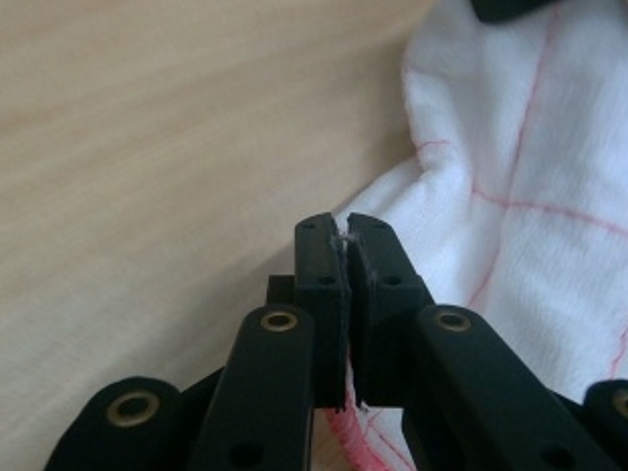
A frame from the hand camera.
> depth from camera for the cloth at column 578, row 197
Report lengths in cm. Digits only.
15
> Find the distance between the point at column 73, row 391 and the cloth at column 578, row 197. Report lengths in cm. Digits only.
17
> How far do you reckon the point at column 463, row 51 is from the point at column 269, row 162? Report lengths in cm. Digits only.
9
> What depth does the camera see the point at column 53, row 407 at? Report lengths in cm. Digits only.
11
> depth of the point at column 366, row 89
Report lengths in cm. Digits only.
18
